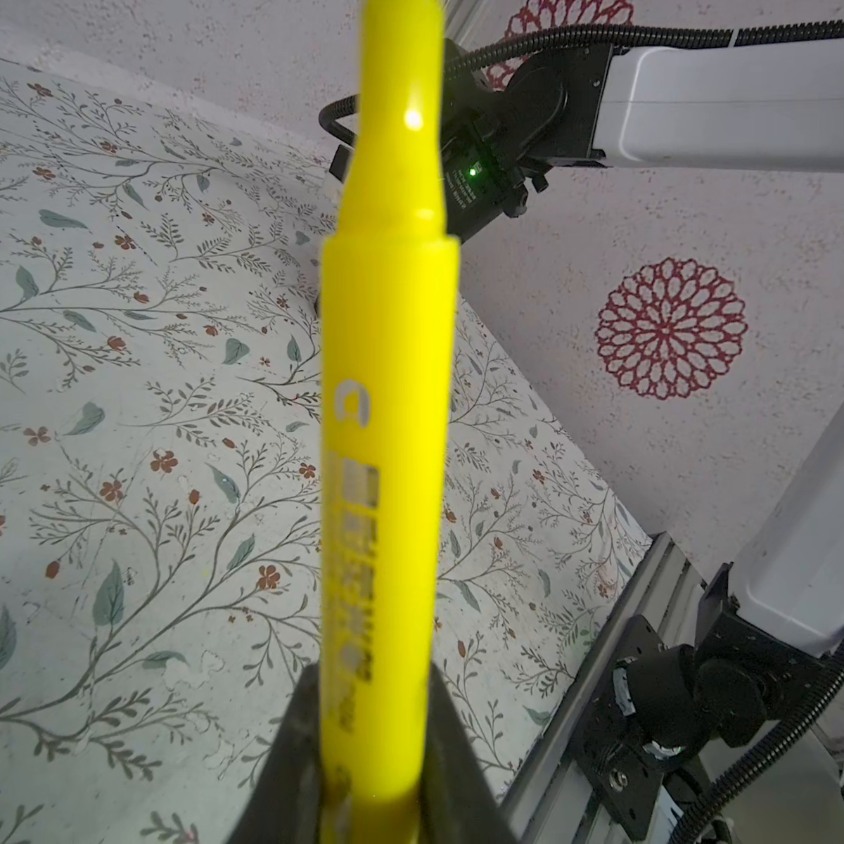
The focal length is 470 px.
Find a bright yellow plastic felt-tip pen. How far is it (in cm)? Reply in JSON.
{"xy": [387, 558], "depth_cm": 5.5}
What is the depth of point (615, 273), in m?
0.65
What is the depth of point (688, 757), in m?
0.38
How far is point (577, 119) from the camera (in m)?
0.30
